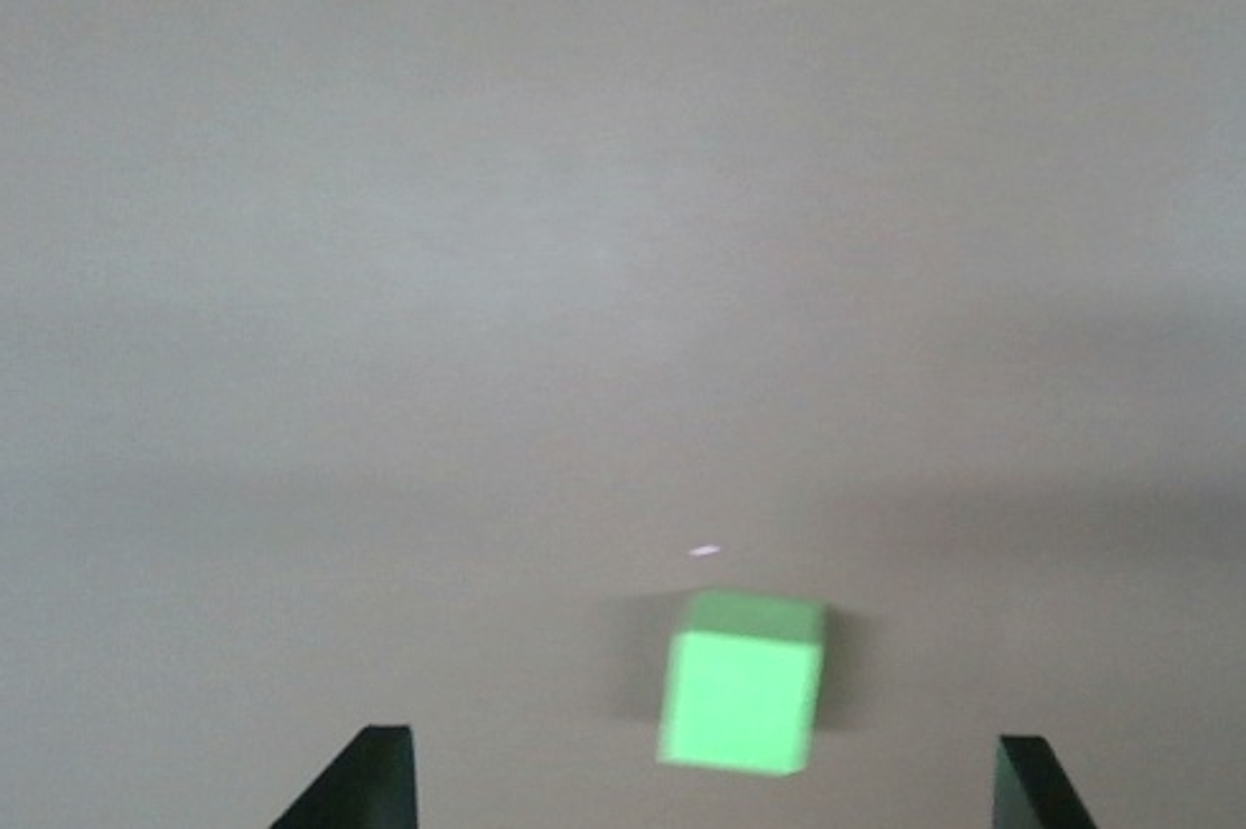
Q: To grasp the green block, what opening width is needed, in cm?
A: ~6.6 centimeters
